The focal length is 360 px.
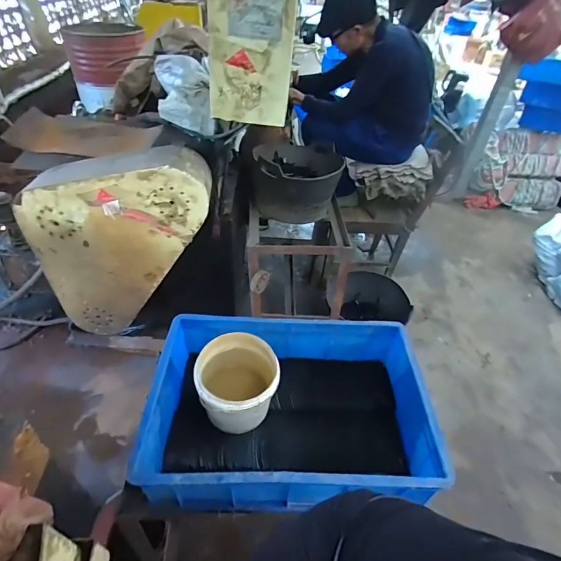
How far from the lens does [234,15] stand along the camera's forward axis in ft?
2.645

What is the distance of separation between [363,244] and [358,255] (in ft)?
0.342

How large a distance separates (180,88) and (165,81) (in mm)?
102

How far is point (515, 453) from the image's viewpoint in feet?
4.656

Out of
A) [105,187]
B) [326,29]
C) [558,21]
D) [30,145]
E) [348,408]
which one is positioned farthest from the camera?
[558,21]

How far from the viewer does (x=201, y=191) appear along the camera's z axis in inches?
40.68

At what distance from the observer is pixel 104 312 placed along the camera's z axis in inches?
54.54

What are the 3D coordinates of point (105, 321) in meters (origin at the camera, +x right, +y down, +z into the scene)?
(-0.696, 0.162, 1.418)

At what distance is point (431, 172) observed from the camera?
5.173 feet

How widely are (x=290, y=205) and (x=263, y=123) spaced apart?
405 mm

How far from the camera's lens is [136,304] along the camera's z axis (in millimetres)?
1371

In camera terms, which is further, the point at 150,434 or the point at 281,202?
the point at 281,202

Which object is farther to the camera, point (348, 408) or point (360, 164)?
point (360, 164)

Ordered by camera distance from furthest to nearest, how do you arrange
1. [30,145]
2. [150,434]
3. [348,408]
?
[30,145] > [348,408] > [150,434]

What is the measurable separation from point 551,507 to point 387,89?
5.421ft

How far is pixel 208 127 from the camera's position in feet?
3.736

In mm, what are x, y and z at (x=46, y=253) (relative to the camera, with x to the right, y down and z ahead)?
(-774, -90, 1180)

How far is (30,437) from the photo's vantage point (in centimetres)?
71.6

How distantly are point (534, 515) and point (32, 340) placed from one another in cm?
210.7

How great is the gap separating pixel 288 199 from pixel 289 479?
0.964m

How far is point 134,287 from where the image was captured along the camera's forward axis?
129.9cm

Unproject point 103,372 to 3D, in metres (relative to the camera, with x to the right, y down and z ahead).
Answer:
(-0.733, 0.382, 1.477)
